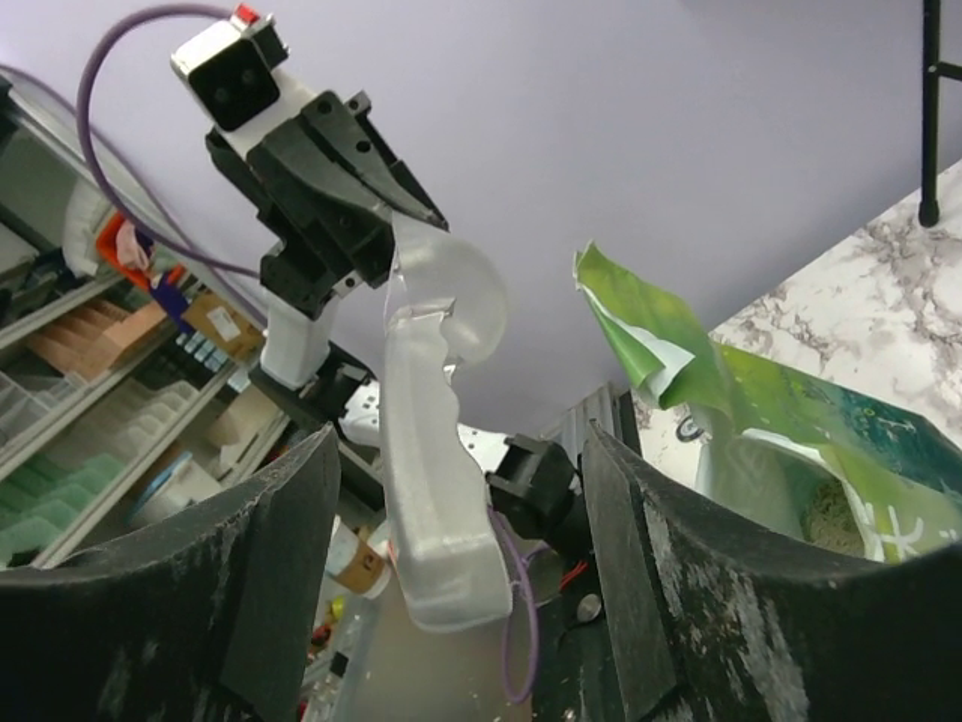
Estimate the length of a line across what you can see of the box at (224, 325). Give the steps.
Real span ≈ 29.0 cm
Edges: (193, 301), (253, 349)
Apparent span = √((253 − 193)² + (349 − 301)²) = 77 px
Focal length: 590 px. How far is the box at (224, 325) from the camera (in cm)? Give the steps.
Depth = focal length × real span ÷ apparent span = 590 × 29.0 ÷ 77 = 222.2 cm
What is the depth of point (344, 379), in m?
0.686
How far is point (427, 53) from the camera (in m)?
0.685
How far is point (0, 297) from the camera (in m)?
2.149
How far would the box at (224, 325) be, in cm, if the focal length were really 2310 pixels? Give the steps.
Depth = focal length × real span ÷ apparent span = 2310 × 29.0 ÷ 77 = 870.0 cm
